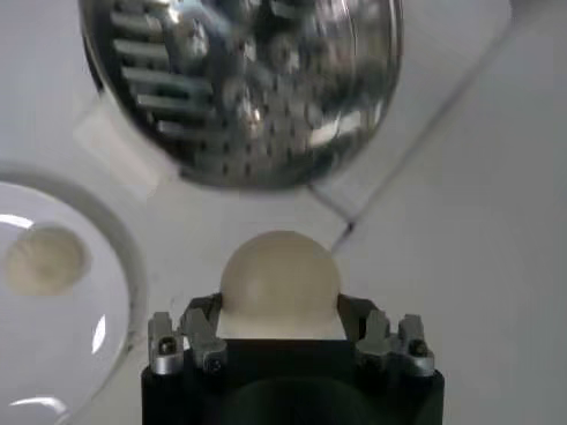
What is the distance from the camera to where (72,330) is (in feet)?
1.55

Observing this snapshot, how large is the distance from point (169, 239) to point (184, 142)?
0.632ft

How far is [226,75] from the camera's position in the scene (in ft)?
1.26

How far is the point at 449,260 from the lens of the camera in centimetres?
70.2

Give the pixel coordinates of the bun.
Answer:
(278, 280)

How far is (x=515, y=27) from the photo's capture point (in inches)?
29.91

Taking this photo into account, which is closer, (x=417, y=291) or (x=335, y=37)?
(x=335, y=37)

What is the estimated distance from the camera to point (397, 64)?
392 mm

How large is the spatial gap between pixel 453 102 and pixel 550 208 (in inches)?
13.11

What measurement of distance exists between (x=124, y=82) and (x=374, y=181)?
44.8 cm

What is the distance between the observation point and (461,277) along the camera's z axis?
0.72 m

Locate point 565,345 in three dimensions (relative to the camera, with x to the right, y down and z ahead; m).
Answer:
(0.641, 0.304, 0.892)

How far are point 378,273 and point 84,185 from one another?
48.3 centimetres

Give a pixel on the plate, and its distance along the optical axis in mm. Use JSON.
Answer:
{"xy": [109, 300], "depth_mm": 496}

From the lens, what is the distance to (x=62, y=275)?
1.501ft

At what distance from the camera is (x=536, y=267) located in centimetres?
82.5

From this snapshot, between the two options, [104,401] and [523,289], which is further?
[523,289]

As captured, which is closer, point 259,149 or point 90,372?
point 259,149

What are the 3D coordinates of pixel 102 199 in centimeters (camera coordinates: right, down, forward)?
(-23.6, -1.7, 47.7)
